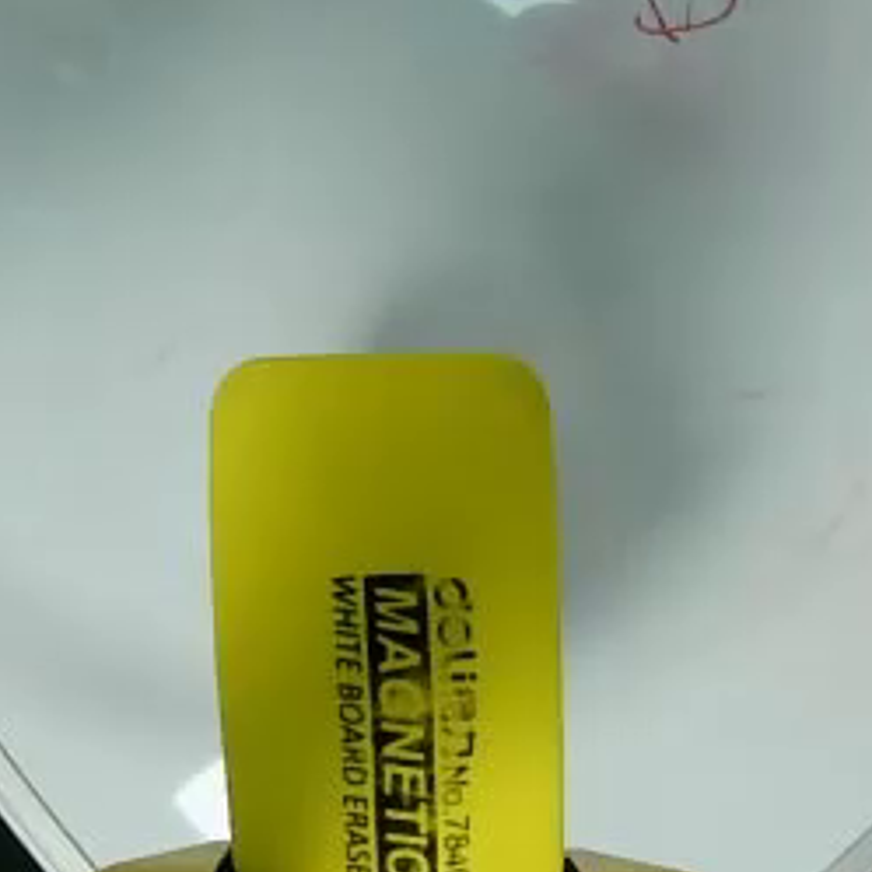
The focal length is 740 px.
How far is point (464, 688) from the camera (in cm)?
9.3
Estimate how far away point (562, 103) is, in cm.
19.6
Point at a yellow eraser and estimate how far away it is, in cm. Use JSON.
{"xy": [386, 530], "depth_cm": 9.6}
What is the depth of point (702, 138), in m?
0.196
